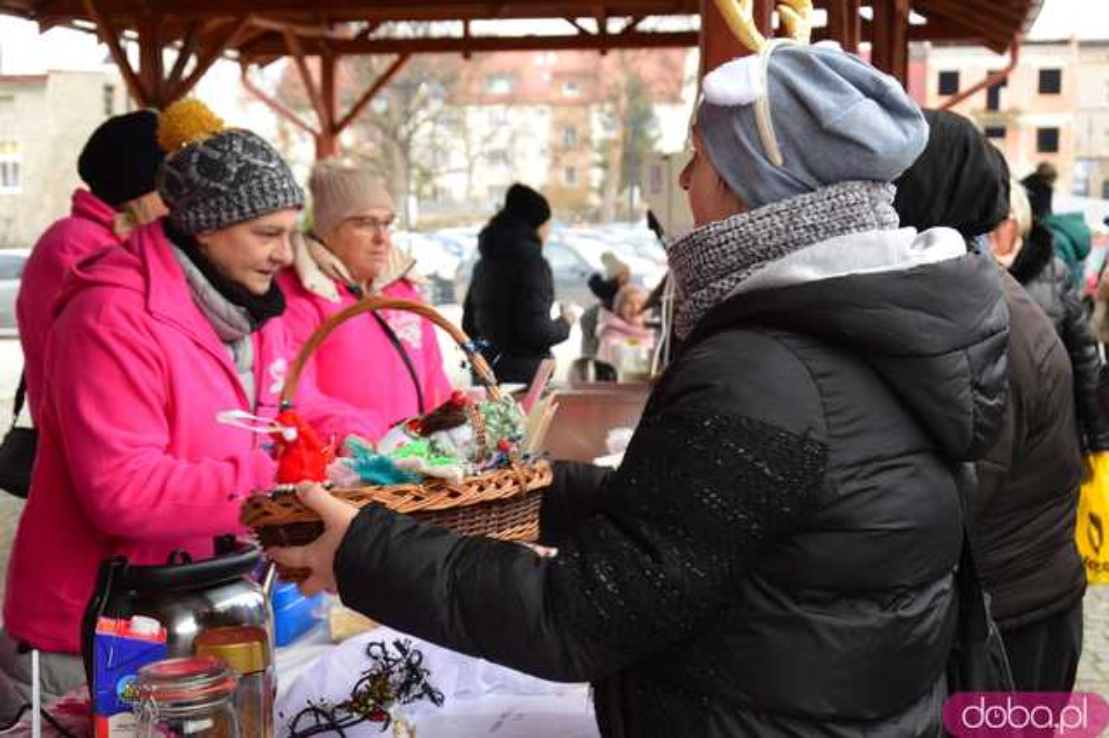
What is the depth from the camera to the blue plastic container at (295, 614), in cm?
236.9
